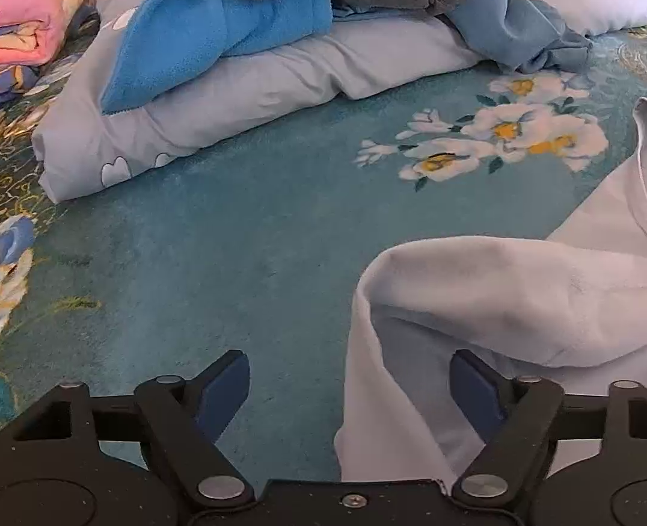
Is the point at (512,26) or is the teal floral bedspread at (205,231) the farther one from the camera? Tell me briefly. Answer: The point at (512,26), it's more distant.
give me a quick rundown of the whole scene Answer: The view looks down over a gripper at a teal floral bedspread or blanket, with a loose pale grey-white cloth bunched up on the right near the jaws. Along the top is a light grey pillow or folded bedding with a bright blue fleecy cloth and other fabrics lying on it. A bit of pink and yellow fabric shows in the top left corner.
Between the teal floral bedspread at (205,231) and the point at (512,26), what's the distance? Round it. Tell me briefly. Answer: Straight line: 12 inches.
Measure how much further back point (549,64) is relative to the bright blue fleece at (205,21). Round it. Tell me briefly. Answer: Point (549,64) is farther by 3 inches.
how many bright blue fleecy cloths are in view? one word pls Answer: One
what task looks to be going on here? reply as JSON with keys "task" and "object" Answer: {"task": "handling laundry, possibly picking up or folding a cloth on a bed", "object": "pale grey-white cloth"}
